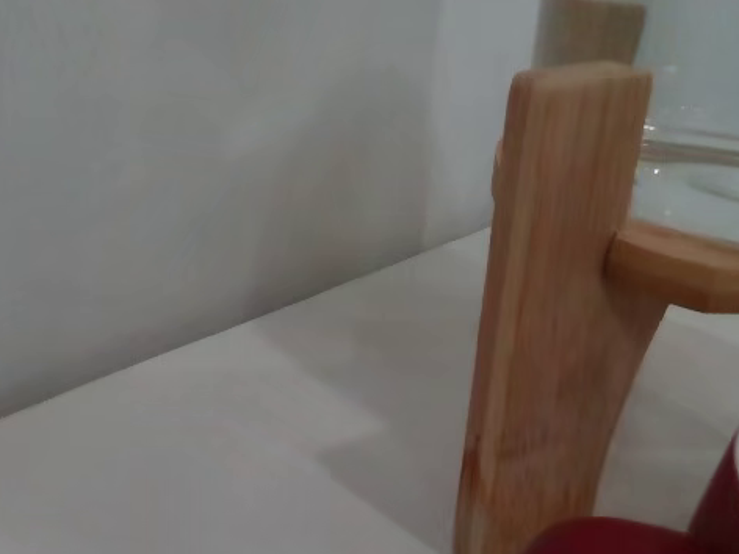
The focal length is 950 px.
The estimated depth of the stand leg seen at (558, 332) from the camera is 24.2 cm.
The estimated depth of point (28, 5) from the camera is 28.2 cm.
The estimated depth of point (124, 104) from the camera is 31.9 cm.
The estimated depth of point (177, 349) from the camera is 36.4 cm.
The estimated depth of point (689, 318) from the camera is 42.4 cm.
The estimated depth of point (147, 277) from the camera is 35.5 cm.
